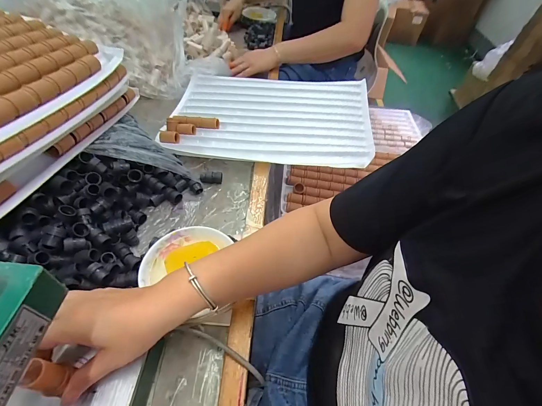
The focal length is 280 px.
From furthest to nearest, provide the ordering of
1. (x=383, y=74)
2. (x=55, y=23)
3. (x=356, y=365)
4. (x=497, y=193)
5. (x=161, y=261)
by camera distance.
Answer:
(x=383, y=74), (x=55, y=23), (x=161, y=261), (x=356, y=365), (x=497, y=193)

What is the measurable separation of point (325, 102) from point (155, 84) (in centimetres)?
41.4

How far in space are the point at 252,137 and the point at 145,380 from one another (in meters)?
0.448

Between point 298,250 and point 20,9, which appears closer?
point 298,250

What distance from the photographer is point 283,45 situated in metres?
0.747

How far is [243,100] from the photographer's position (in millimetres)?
673

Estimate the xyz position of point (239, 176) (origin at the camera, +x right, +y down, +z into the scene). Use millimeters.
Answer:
(-62, -52, 545)

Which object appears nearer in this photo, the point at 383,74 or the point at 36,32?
the point at 36,32

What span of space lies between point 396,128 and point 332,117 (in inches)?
20.01

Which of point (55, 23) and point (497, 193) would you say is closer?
point (497, 193)

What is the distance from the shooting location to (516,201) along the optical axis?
16.9 cm

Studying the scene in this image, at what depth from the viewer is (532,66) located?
4.944ft

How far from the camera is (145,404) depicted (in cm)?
30.4

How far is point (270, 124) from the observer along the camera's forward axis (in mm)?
614

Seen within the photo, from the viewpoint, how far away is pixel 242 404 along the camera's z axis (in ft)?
0.971

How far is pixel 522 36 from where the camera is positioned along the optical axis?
5.210 feet

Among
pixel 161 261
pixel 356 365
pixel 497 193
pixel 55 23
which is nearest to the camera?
pixel 497 193

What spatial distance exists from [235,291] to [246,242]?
0.179 ft

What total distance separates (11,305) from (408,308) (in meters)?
0.267

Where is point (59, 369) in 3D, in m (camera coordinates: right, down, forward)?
(-0.188, 0.148, 0.245)

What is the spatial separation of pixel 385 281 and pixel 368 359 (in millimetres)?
80

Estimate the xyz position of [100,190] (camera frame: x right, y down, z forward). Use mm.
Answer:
(-251, -18, 407)

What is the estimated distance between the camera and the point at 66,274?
33.9 centimetres
